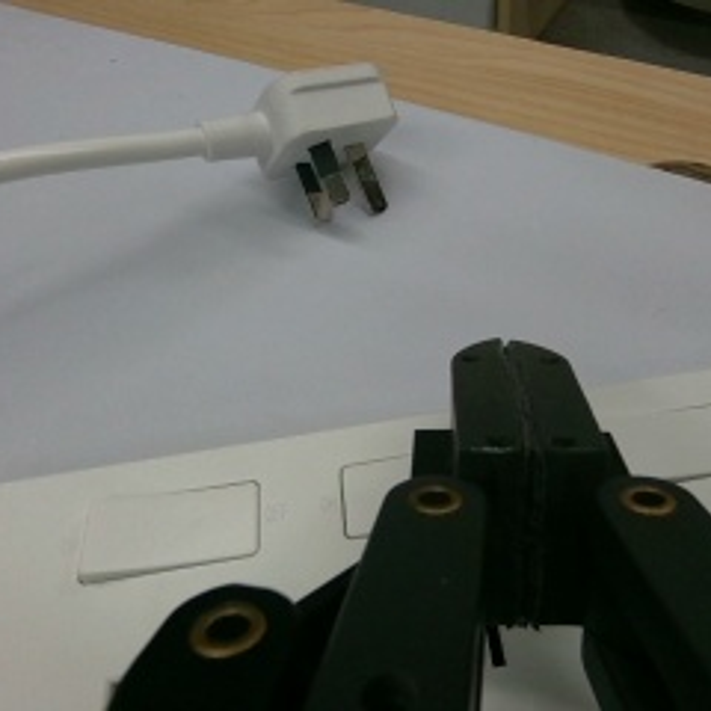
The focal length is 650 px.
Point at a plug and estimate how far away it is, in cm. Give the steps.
Pixel: (321, 114)
Edge pixels: (218, 159), (382, 136)
Apparent span = √((382 − 218)² + (159 − 136)²) = 166 px
Actual span ≈ 4.6 cm
Depth = focal length × actual span ÷ apparent span = 650 × 4.6 ÷ 166 = 18.0 cm
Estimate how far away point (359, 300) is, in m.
0.172
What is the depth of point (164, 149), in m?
0.161
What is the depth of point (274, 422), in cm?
15.0
